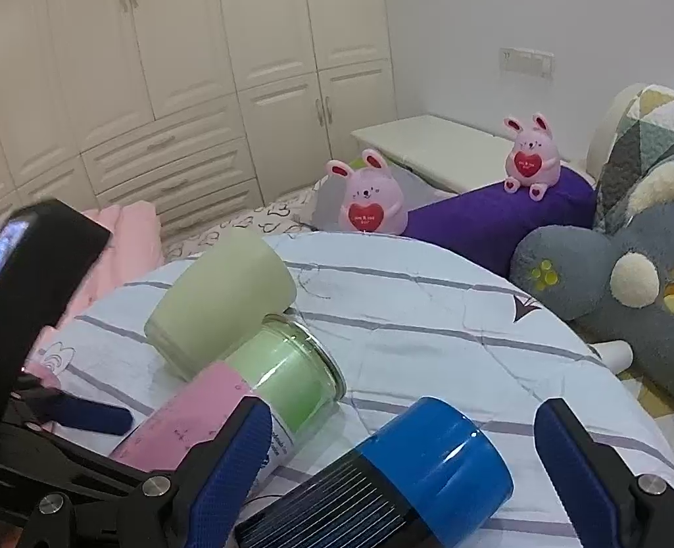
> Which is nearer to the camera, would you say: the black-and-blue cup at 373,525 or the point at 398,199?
the black-and-blue cup at 373,525
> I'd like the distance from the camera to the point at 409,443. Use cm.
15 centimetres
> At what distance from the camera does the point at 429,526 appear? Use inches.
5 inches
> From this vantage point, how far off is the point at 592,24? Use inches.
30 inches
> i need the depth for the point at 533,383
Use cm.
22 centimetres
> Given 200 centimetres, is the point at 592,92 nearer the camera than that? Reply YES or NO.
YES
